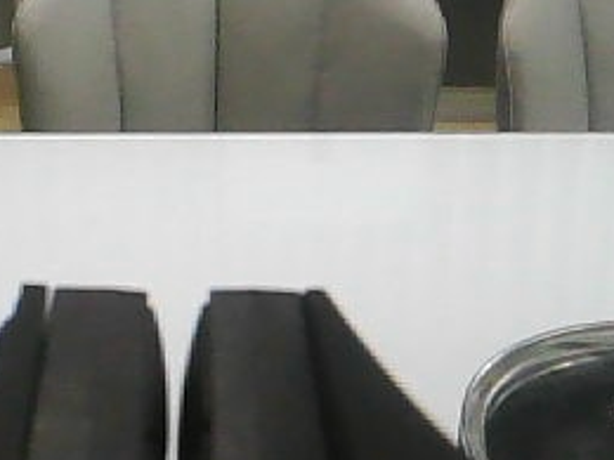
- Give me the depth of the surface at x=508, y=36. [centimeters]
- Estimated at 125.2 centimeters.
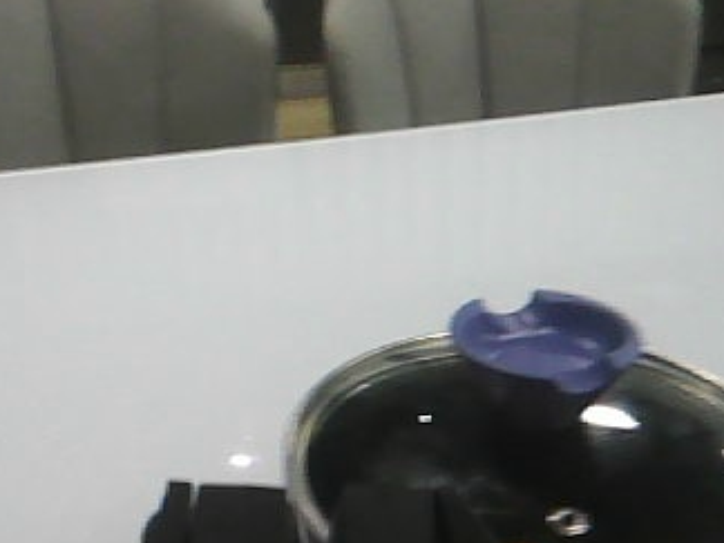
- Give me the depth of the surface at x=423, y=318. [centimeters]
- Estimated at 65.1 centimeters.
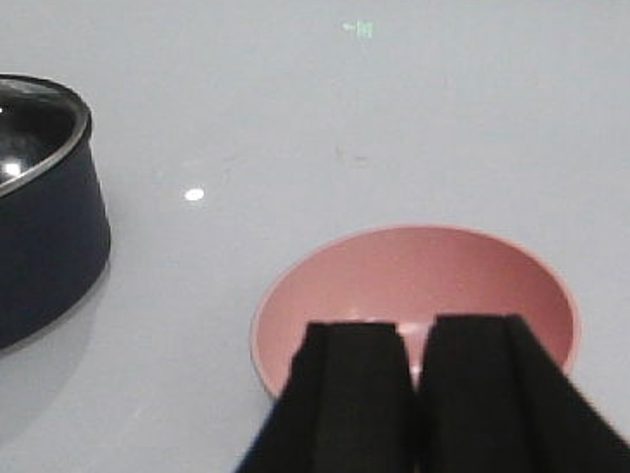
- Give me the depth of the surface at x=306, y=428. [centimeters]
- Estimated at 9.0 centimeters.
